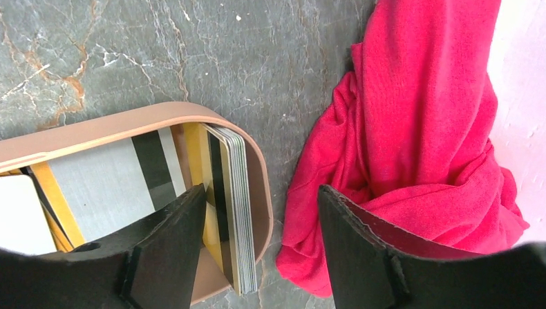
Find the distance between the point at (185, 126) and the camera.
152 millimetres.

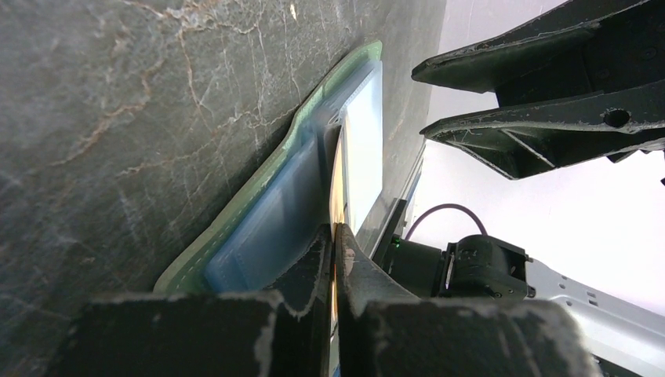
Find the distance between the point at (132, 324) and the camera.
32 millimetres.

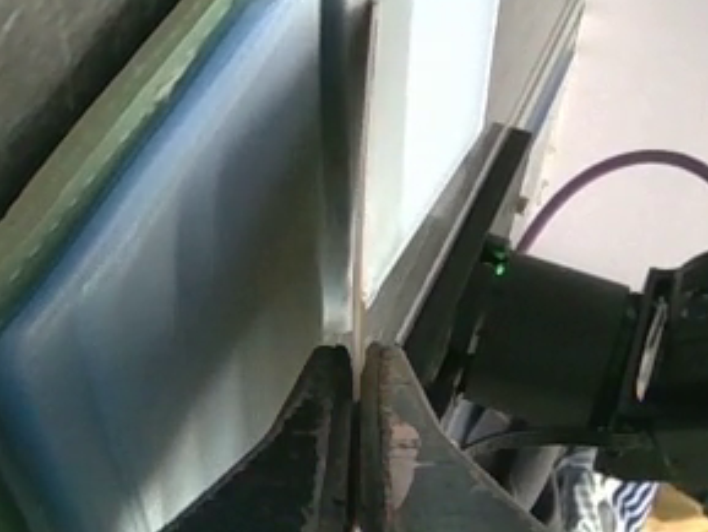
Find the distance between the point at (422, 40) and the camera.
165 millimetres.

